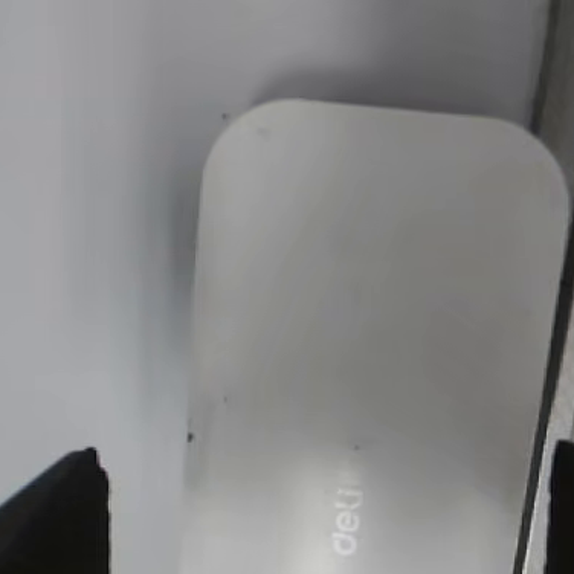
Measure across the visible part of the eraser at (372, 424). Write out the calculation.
Real size ≈ 6.4 cm
Opposite edges: (188, 410), (533, 437)
Size in pixels = √((533 - 188)² + (437 - 410)²) = 346 px
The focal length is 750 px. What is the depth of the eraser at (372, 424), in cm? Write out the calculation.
Distance = focal length × real size / size in pixels = 750 × 6.4 / 346 = 13.9 cm
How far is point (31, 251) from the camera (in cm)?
16.4
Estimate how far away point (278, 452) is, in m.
0.14
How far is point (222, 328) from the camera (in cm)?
13.8
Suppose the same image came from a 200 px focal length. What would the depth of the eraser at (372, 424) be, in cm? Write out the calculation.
Distance = focal length × real size / size in pixels = 200 × 6.4 / 346 = 3.7 cm
